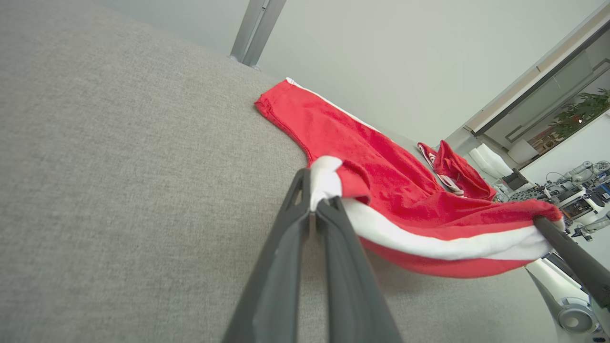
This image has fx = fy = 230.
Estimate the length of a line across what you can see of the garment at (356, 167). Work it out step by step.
Real span ≈ 30.2 cm
Edge pixels: (261, 113), (525, 264)
Apparent span = √((525 − 261)² + (264 − 113)²) = 304 px
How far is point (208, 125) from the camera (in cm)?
22.5
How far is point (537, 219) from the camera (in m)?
0.209
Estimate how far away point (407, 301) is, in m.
0.222
